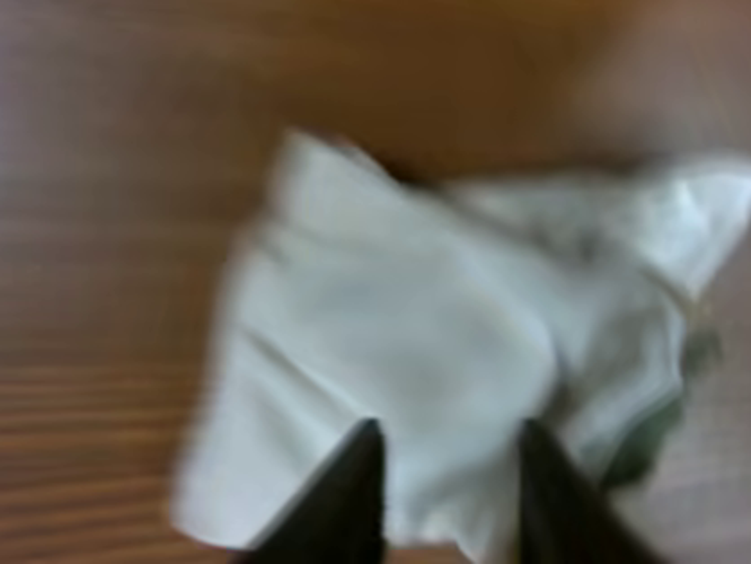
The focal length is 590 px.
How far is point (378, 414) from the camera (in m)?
0.221
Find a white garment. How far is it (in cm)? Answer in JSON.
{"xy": [433, 311], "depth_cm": 22.2}
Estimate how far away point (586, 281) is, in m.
0.240
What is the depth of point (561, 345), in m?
0.241
